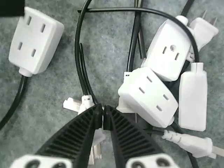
Measured from the camera, the closer of the spot at (216, 22) and the spot at (71, 163) is the spot at (71, 163).
Measured from the camera, the closer of the spot at (213, 137) and the loose plug near (205, 27) is the loose plug near (205, 27).
Measured from the camera, the closer of the spot at (28, 33) and the spot at (112, 51) is the spot at (28, 33).
From where the picture was taken, the spot at (217, 84) is about 15.9 cm away.
Seen from the camera, the spot at (66, 25) lies at a depth of 14.9 cm.
